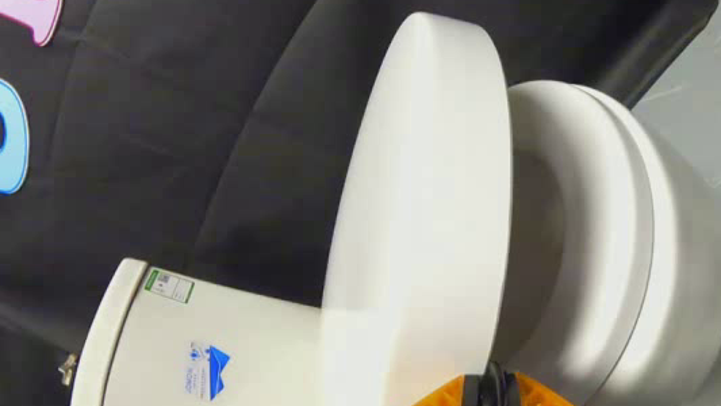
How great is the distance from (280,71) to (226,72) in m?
0.09

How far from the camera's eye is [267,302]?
0.56 m

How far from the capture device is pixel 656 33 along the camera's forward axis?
24.48 inches

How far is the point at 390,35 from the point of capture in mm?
653

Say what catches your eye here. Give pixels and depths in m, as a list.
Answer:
- tank (191, 378): 0.430 m

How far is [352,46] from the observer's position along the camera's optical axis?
663 millimetres

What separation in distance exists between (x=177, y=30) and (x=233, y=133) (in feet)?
0.74

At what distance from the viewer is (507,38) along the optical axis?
651 millimetres

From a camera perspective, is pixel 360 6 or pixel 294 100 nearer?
pixel 360 6

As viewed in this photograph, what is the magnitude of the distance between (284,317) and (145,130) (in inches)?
18.29

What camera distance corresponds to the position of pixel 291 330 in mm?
530

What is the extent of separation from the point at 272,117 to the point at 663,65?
71.7 centimetres

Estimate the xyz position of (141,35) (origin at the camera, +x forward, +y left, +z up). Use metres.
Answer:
(0.635, 0.393, 0.309)

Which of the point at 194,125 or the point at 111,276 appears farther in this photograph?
the point at 111,276

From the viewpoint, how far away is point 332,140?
0.75 meters

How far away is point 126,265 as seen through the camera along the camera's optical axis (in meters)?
0.53

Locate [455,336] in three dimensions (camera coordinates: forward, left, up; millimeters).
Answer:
(137, -29, -50)

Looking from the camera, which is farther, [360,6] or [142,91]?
[142,91]
